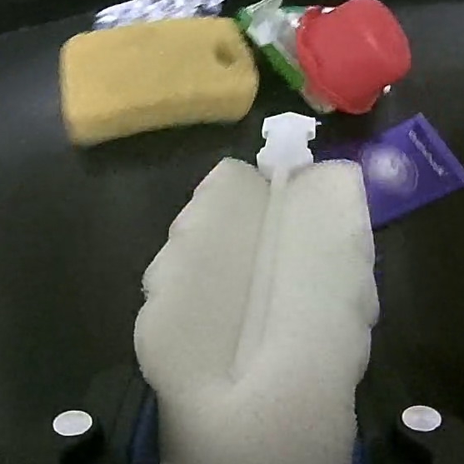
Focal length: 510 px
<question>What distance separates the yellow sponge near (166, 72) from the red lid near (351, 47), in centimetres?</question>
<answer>Somewhere around 9.8cm.</answer>
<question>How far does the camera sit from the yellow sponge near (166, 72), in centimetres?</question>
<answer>It's roughly 26.4cm from the lens.</answer>
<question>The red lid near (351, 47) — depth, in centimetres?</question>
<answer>About 24.4cm.</answer>
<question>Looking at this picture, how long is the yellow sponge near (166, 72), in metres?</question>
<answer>Estimated 0.105m.</answer>
